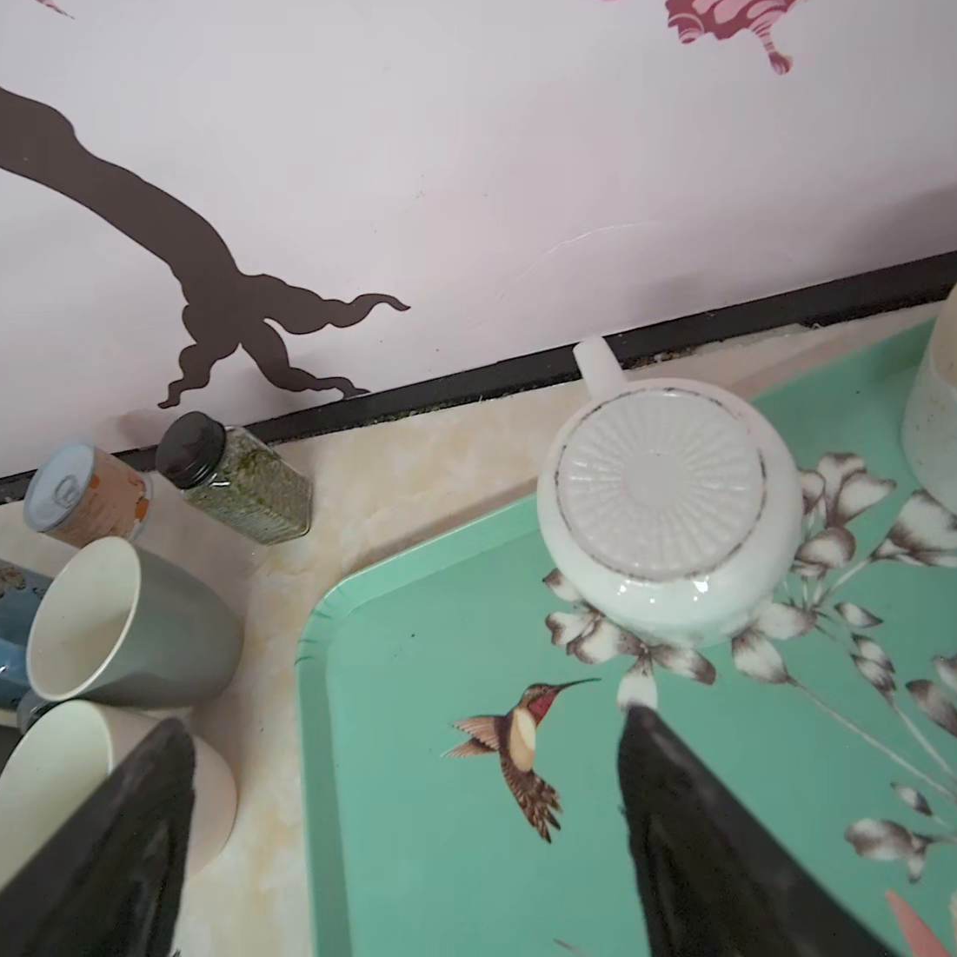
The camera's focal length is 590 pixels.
<question>Relative to my fingertips, how far to the side is the green tray near column 422, row 826 in millimeters?</question>
<answer>12 millimetres to the right</answer>
<question>How far are the fingers' ends from the white mug near column 665, row 520?
A. 152 millimetres
B. 95 millimetres</question>
<answer>A</answer>
<question>I'd like to know the vertical offset, gripper frame, from my fingers' line to the green tray near column 422, row 826.
A. 207 millimetres down
B. 207 millimetres up</question>
<answer>A</answer>
<question>Along the approach axis only, how far from the fingertips to the green tray near column 422, row 826?
A. 105 millimetres
B. 52 millimetres</question>
<answer>A</answer>
